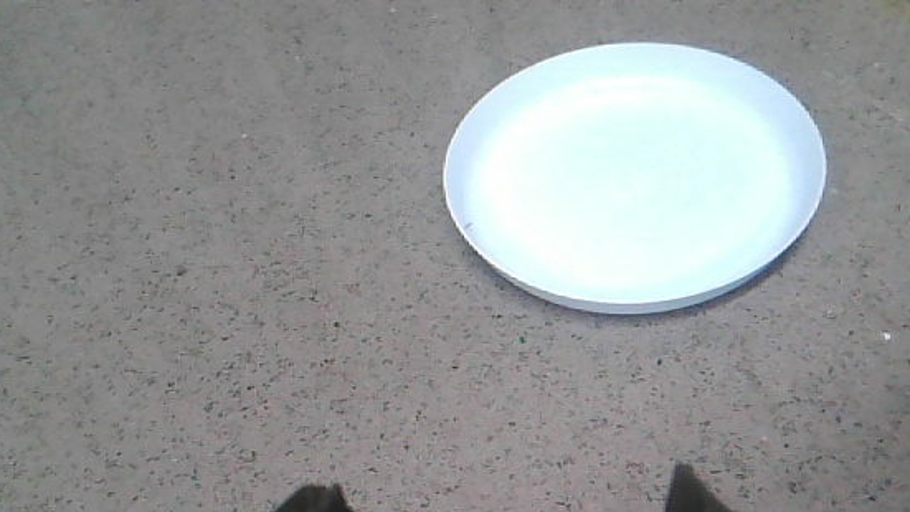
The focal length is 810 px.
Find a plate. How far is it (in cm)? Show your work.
Pixel: (628, 177)
Edge pixels: (445, 178), (824, 178)
Size in the image = 824 - 445 = 379 px
Real size ≈ 18.1 cm
Distance = focal length * real size / size in the image = 810 * 18.1 / 379 = 38.7 cm
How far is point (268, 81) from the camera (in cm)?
49.9
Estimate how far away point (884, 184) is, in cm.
39.6
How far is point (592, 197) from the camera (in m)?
0.404
